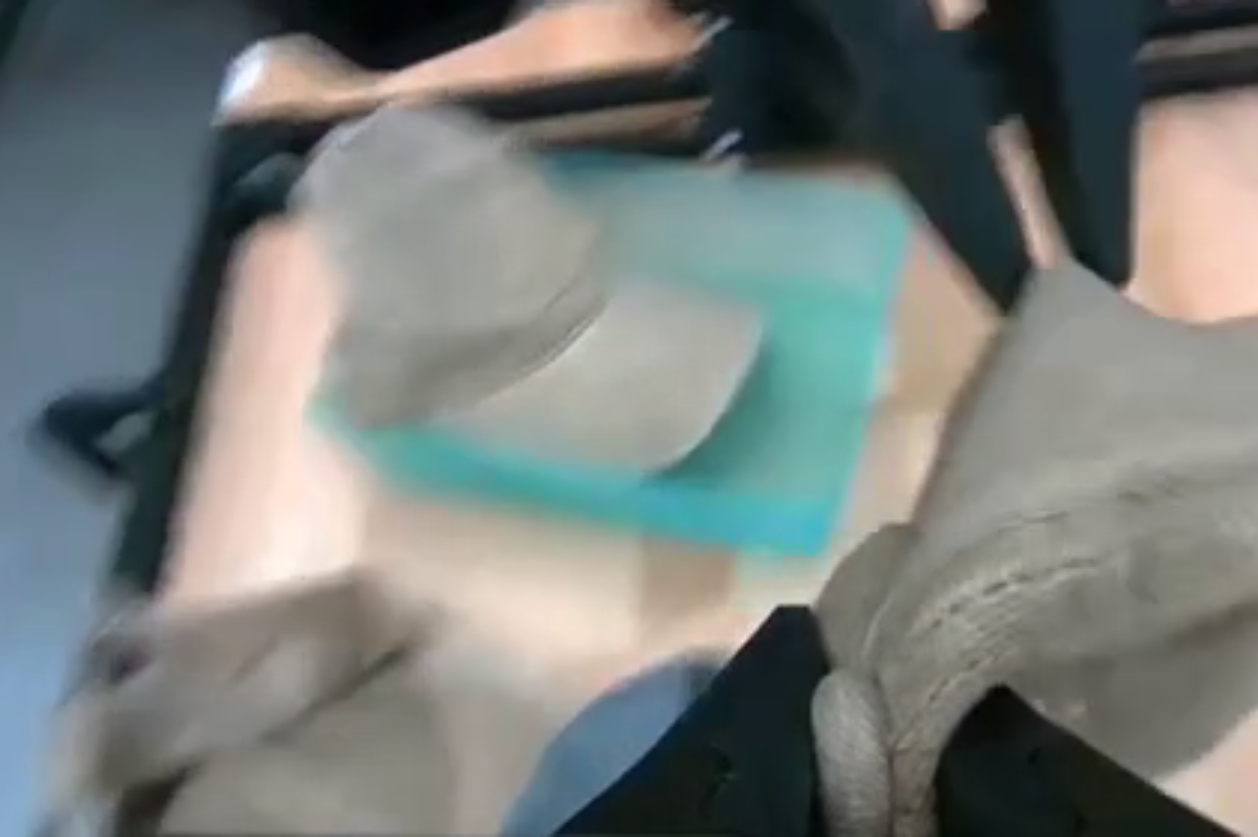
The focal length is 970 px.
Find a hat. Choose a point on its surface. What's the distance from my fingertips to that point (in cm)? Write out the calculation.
Where the fingertips would meet: at (833, 650), depth ≈ 11.0 cm
Hat: at (533, 351), depth ≈ 44.3 cm
Forward = object depth − fingertip depth = 44.3 − 11.0 = 33.3 cm
Right of the fingertips ≈ -10.7 cm
Down from the fingertips ≈ -7.9 cm
Total distance = √(forward² + right² + down²) = √(33.3² + (-10.7)² + (-7.9)²) = 35.9 cm
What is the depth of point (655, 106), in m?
0.62
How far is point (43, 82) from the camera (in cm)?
218.6
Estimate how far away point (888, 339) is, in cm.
52.2
